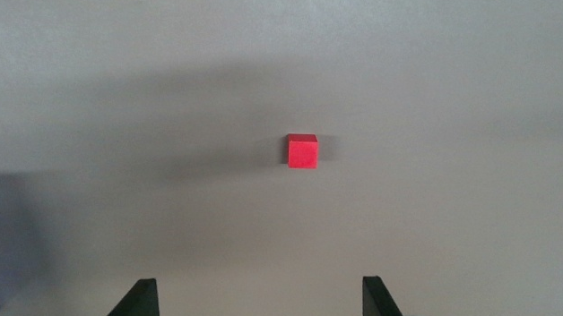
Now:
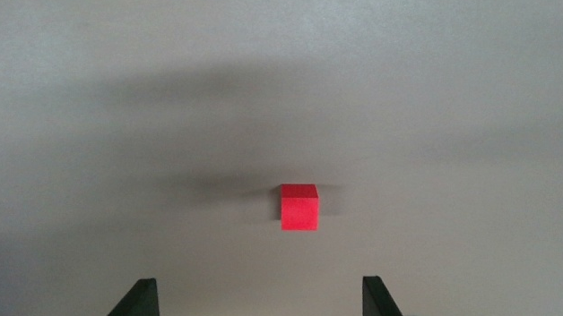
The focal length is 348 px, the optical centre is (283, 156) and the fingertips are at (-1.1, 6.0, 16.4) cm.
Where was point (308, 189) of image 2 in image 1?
[309, 137]
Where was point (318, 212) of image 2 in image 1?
[318, 153]
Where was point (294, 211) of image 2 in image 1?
[298, 152]
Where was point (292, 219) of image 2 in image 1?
[297, 158]
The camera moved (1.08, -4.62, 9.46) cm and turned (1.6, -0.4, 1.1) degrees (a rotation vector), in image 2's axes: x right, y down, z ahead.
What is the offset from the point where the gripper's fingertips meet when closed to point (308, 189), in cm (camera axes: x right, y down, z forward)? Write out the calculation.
Same point in image 1: (309, 137)
Lens distortion: small
Without the rotation = (309, 137) rotated by (-1.6, 0.4, -1.1) degrees = (311, 146)
Shift in y = 146 - 189 = -43 px
Pixels from centre = 146 - 156 = -10 px
Depth = (focal length * move down - pixels from centre * move ahead) / shift = (348 * (-4.62) - (-10) * 9.46) / (-43) = (-1607.76 - (-94.6)) / (-43) = -1513.16 / (-43) = 35.2 cm
Right of the camera = (x - centre x) * depth / focal length = (308 - 283) * 35.2 / 348 = 2.5 cm
Down from the camera = (y - centre y) * depth / focal length = (189 - 156) * 35.2 / 348 = 3.3 cm
From the fingertips = (right, down, depth) - fingertips = (2.5, 3.3, 35.2) - (-1.1, 6.0, 16.4) = (3.6, -2.7, 18.8) cm
Is that point where the fingertips would close? no
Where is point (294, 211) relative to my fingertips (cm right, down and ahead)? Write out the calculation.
Same point in image 1: (298, 152)
Lens distortion: small
Without the rotation = (298, 152) rotated by (-1.6, 0.4, -1.1) degrees = (300, 161)
Shift in y = 161 - 211 = -50 px
Pixels from centre = 161 - 156 = 5 px
Depth = (focal length * move down - pixels from centre * move ahead) / shift = (348 * (-4.62) - 5 * 9.46) / (-50) = (-1607.76 - 47.3) / (-50) = -1655.06 / (-50) = 33.1 cm
Right of the camera = (x - centre x) * depth / focal length = (294 - 283) * 33.1 / 348 = 1.0 cm
Down from the camera = (y - centre y) * depth / focal length = (211 - 156) * 33.1 / 348 = 5.2 cm
From the fingertips = (right, down, depth) - fingertips = (1.0, 5.2, 33.1) - (-1.1, 6.0, 16.4) = (2.1, -0.8, 16.7) cm
Is that point where the fingertips would close? no
